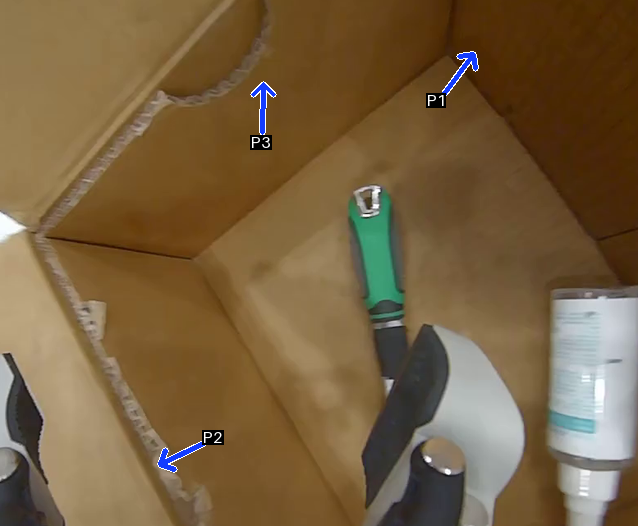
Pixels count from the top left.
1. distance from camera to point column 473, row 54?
25.7 centimeters
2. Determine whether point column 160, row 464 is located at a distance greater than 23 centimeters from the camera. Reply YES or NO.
NO
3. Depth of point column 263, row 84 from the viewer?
19.6 centimeters
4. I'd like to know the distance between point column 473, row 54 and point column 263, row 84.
13.3 centimeters
